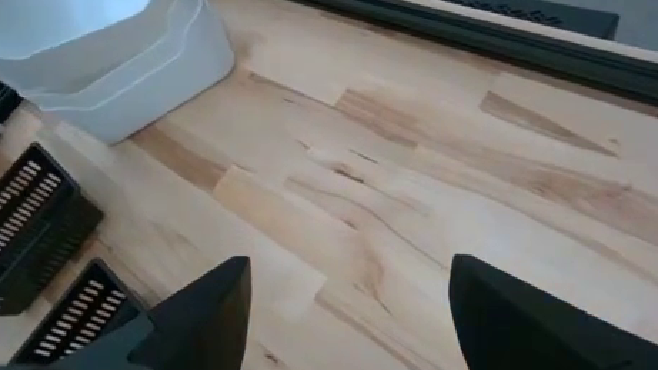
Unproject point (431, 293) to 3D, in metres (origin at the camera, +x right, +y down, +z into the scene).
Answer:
(0.072, 0.076, 0.326)

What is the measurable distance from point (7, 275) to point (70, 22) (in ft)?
0.82

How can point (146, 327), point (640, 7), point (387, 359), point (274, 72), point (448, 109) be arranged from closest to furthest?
point (146, 327)
point (387, 359)
point (448, 109)
point (274, 72)
point (640, 7)

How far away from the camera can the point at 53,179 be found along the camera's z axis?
0.49 meters

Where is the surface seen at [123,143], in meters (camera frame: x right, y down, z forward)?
(-0.228, -0.046, 0.509)

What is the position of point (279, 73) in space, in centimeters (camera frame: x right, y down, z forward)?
(-5.1, -11.3, 47.4)

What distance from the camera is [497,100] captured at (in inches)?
14.86

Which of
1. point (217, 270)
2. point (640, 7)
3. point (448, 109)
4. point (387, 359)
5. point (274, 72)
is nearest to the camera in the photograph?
point (217, 270)

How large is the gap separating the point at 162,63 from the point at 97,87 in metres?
0.06

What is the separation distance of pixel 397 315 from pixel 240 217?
164 millimetres

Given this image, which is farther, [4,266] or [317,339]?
[4,266]

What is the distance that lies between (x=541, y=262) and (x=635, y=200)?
0.07 meters

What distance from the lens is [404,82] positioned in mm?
416

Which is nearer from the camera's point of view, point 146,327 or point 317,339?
point 146,327

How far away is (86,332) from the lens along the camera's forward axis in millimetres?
386

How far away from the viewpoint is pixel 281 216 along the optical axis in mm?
397

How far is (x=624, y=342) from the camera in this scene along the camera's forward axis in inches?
2.63

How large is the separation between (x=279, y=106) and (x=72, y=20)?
226mm

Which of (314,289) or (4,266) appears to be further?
(4,266)

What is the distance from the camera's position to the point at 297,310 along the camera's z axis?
0.35 meters

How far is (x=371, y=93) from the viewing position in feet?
1.39

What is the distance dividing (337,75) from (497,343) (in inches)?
15.25

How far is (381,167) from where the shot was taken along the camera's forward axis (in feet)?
1.26
